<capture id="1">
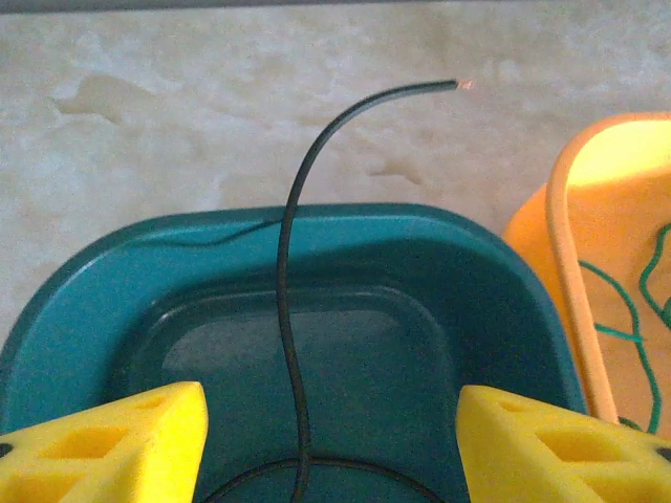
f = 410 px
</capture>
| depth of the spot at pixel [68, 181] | 192mm. |
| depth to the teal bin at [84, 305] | 126mm. |
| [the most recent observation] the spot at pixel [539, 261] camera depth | 157mm. |
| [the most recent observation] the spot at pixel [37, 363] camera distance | 114mm. |
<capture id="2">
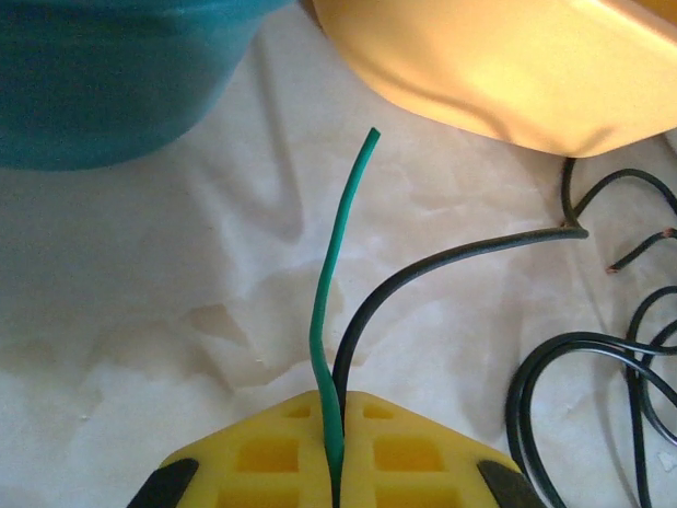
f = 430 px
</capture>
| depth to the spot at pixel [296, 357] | 107mm. |
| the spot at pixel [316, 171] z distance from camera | 122mm. |
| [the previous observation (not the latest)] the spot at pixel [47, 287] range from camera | 115mm. |
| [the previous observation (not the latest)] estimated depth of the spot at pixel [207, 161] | 204mm. |
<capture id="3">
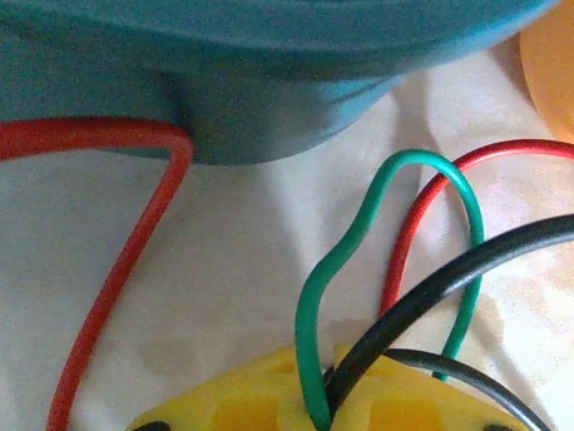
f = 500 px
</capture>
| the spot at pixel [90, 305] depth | 95mm. |
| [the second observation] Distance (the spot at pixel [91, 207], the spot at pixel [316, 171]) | 58mm. |
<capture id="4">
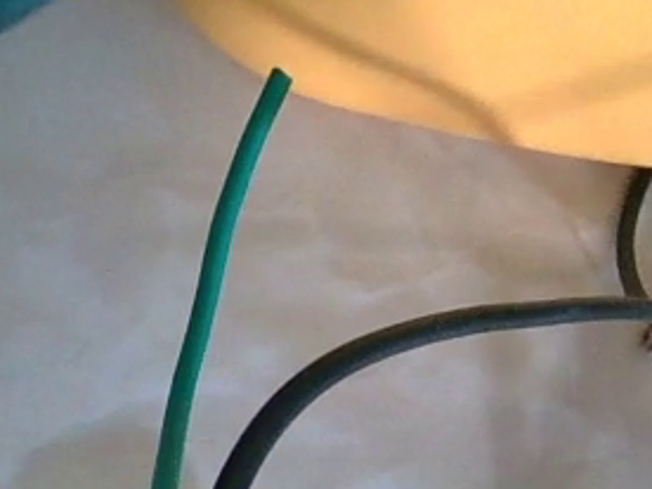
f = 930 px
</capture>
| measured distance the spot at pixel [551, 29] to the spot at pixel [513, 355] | 60mm. |
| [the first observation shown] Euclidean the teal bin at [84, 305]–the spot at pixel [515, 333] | 141mm. |
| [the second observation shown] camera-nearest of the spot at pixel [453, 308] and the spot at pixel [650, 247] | The spot at pixel [453, 308]. |
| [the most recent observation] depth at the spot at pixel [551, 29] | 126mm. |
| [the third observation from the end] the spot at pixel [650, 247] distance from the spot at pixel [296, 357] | 172mm. |
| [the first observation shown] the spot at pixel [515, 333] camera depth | 142mm. |
